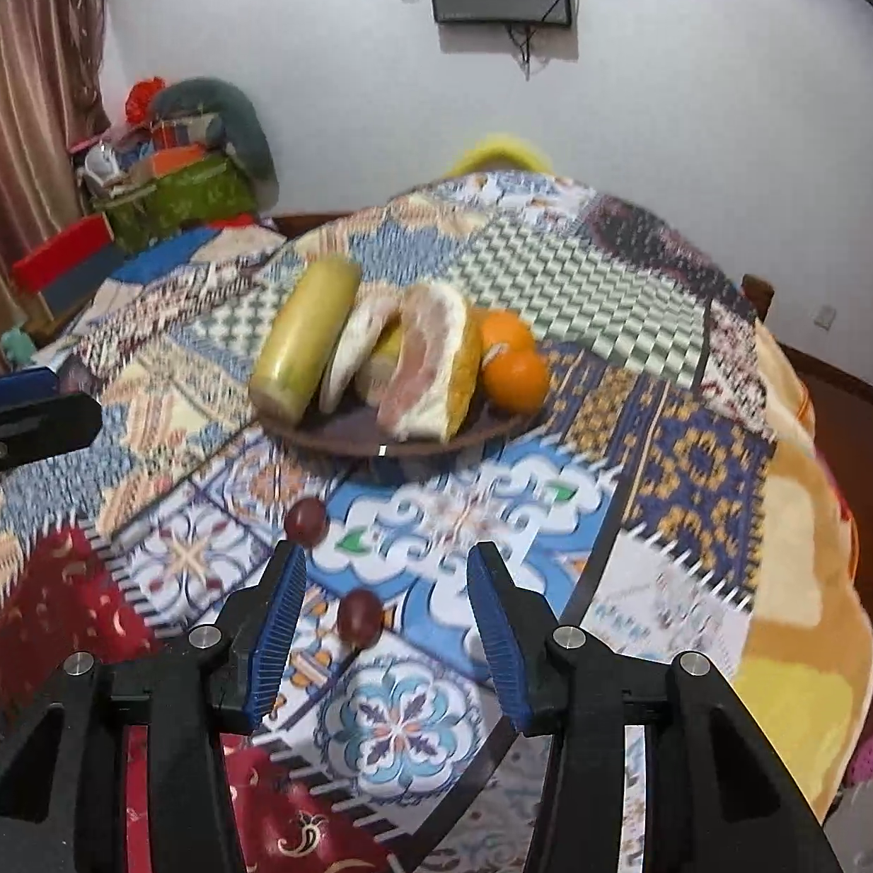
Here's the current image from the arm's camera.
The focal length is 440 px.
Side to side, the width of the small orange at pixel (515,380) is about 37 mm.
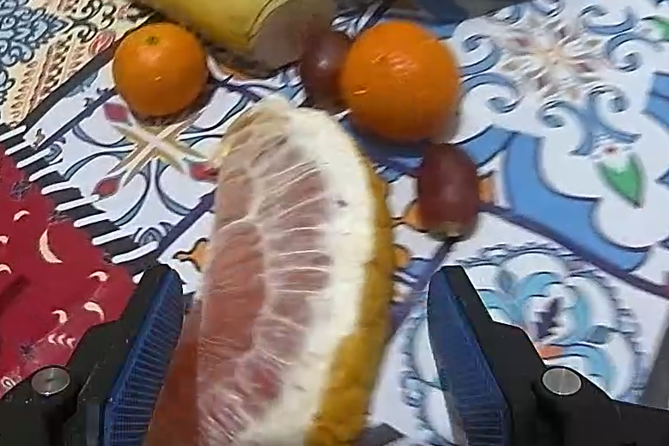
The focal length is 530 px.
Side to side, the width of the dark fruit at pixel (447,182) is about 16 mm.
